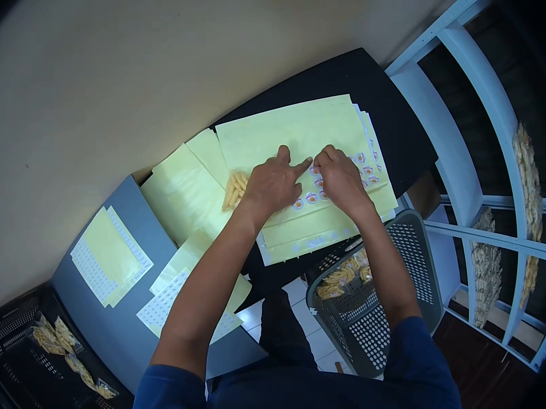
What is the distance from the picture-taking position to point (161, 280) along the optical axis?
14.29 inches

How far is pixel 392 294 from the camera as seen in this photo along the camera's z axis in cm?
31.0

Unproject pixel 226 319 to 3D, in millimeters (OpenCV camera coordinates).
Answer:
(-91, 231, 370)

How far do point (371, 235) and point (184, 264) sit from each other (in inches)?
13.93

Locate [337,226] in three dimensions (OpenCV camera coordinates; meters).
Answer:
(0.137, 0.045, 0.432)

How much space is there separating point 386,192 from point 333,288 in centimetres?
47.1

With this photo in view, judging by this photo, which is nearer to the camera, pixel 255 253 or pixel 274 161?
pixel 274 161

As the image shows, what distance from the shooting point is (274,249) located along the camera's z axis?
1.406 ft

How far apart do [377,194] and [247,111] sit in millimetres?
340

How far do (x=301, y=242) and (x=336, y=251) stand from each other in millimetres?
203

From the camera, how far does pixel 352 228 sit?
43.1 centimetres

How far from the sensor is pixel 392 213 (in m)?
0.44

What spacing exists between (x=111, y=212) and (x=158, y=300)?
21.8 cm

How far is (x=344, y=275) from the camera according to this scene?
753 mm

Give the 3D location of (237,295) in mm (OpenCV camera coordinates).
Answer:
(-68, 182, 386)

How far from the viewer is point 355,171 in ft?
1.26

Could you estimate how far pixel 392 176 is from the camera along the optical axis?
44.5 cm

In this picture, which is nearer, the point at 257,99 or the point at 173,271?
the point at 173,271

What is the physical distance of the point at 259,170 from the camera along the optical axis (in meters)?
0.38

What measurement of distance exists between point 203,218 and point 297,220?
0.652ft
